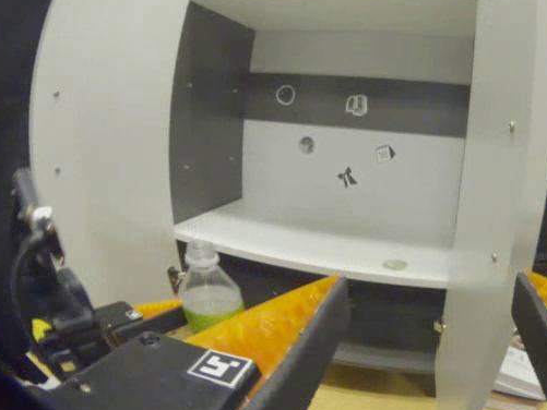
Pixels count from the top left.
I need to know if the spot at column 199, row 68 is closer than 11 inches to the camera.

Nope

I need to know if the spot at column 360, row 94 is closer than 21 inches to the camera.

Nope

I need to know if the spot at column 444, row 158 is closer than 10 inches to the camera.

Nope

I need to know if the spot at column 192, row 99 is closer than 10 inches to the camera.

Nope

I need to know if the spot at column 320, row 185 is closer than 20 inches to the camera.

Nope

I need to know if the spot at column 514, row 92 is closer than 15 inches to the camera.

Yep

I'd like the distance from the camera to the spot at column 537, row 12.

4.5 inches

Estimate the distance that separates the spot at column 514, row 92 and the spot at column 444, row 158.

20.6 inches

